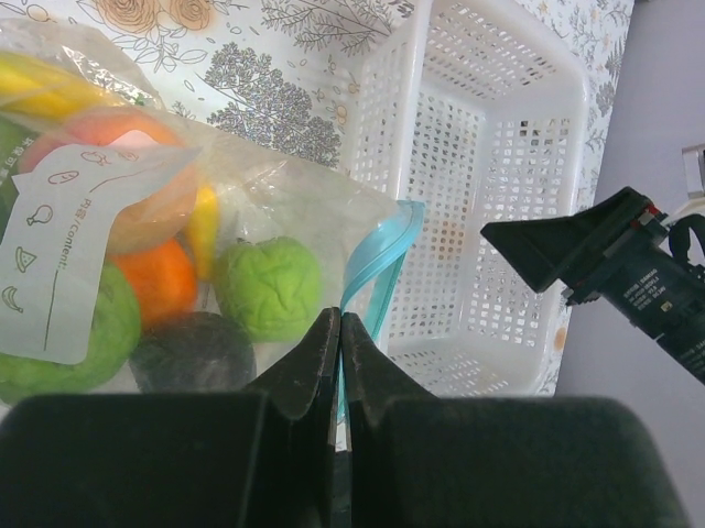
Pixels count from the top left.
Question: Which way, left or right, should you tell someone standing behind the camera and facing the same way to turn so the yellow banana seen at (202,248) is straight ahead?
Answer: Left.

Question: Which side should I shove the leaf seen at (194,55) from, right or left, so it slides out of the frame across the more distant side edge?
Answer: Left.

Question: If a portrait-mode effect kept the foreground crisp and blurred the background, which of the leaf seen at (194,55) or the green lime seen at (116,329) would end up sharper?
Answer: The green lime.

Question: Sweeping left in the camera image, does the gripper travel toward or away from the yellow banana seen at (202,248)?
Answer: Toward.

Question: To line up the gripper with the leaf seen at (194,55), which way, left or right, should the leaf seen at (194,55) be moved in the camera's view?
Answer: Right.

